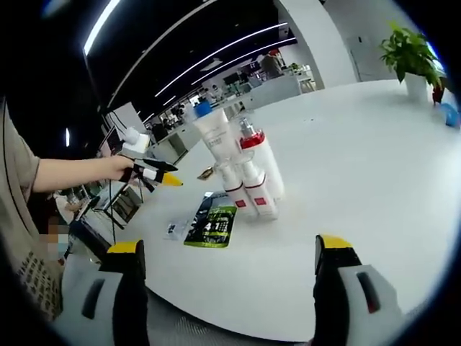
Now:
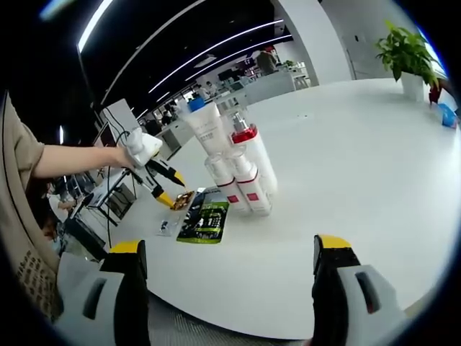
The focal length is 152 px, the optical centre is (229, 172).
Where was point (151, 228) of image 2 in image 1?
[158, 231]
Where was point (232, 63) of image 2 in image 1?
[237, 67]
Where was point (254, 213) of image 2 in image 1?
[261, 217]
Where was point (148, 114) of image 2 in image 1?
[154, 118]
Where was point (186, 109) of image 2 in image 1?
[193, 113]
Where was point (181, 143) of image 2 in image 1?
[187, 147]
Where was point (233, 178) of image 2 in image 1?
[240, 183]
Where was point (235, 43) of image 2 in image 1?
[240, 47]
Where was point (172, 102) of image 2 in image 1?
[178, 106]
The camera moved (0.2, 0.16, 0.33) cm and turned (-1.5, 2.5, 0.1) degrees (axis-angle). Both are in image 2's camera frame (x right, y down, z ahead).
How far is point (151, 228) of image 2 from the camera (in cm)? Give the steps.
In image 1: (158, 231)
Lens distortion: too large to triangulate
Depth ≈ 35.5 cm
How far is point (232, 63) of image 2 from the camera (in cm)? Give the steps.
In image 1: (237, 67)
Lens distortion: too large to triangulate
Depth ≈ 412.6 cm
